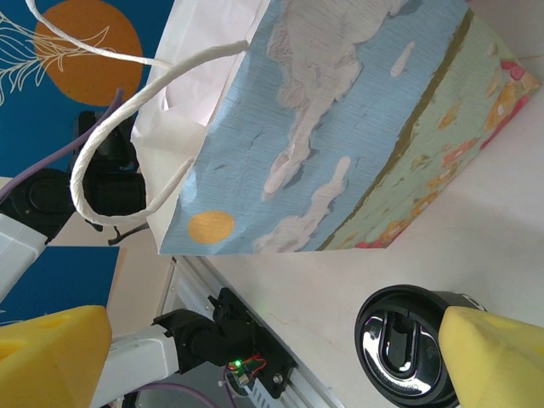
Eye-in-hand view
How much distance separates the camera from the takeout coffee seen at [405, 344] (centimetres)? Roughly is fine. Approximately 23 centimetres.
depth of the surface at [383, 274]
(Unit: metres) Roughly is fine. Approximately 0.38 metres.
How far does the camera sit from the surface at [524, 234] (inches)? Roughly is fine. Approximately 11 inches.
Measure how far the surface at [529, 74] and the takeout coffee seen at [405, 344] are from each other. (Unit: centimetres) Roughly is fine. Approximately 24 centimetres.
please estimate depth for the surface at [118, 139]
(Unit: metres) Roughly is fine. Approximately 0.39 metres.
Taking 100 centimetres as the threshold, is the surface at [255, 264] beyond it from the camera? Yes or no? No.
